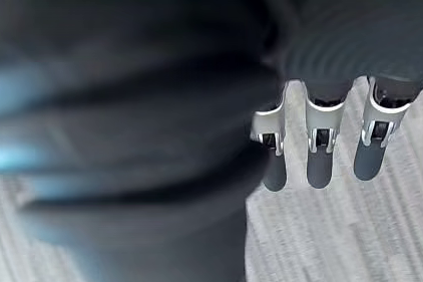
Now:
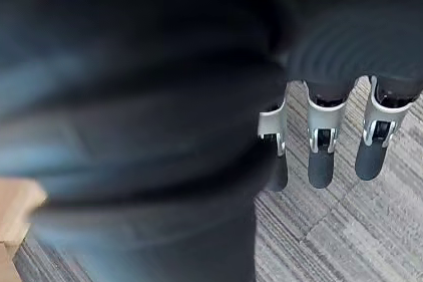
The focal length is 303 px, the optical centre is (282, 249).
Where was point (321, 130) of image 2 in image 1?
on the gripper
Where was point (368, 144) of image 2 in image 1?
on the gripper
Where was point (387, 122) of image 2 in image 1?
on the gripper
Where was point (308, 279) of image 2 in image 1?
hidden
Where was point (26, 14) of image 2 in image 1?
on the gripper
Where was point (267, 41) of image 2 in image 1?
on the gripper
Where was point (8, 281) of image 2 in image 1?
out of view
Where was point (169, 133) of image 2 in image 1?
on the gripper
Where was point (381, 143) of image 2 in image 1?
on the gripper
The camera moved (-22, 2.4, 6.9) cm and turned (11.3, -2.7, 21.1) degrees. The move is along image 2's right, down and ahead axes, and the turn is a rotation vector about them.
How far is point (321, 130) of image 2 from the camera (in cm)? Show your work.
In image 1: it moves with the camera, so can't triangulate
Estimated depth ≈ 14.8 cm
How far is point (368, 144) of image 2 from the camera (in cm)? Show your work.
In image 1: it moves with the camera, so can't triangulate
Estimated depth ≈ 14.9 cm
